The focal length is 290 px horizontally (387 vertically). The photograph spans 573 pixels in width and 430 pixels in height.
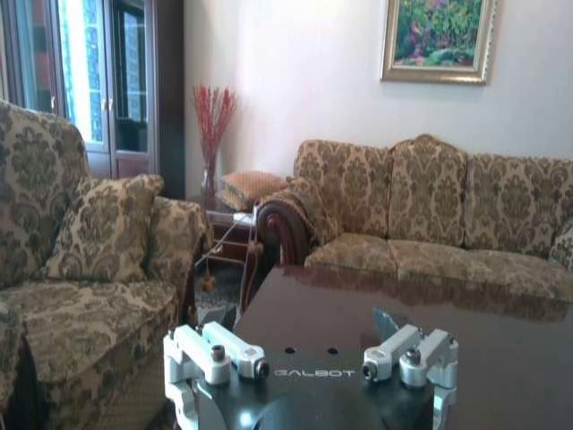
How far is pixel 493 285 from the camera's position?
60.39 inches

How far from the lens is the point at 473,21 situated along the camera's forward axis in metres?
2.249

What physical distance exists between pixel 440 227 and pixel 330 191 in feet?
2.721

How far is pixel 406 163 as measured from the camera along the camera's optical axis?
7.274ft

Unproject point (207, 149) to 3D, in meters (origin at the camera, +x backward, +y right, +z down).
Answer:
(-2.598, -0.739, -0.449)

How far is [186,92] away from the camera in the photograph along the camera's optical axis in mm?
2807

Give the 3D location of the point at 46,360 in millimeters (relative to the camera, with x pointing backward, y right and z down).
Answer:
(-780, -659, 293)

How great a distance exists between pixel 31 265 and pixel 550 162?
3.041 m

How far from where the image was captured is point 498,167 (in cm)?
207.4

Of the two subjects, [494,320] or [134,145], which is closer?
[494,320]

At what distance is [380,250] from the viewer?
1.856 metres

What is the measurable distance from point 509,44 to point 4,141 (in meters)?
3.131

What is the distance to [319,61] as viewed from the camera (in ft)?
8.299

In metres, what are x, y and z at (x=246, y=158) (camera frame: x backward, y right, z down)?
(-2.751, -0.410, -0.412)

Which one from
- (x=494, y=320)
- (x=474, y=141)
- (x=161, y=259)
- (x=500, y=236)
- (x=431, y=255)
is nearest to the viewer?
(x=494, y=320)

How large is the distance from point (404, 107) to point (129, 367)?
235.3 centimetres

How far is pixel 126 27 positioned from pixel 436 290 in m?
2.746

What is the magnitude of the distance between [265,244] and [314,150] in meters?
0.786

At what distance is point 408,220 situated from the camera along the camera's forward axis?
2.174 metres

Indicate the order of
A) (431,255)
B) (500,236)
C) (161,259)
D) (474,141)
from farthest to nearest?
(474,141), (500,236), (431,255), (161,259)

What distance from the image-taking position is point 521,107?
2266 mm

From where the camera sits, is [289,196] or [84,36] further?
[84,36]

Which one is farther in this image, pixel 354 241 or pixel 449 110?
pixel 449 110
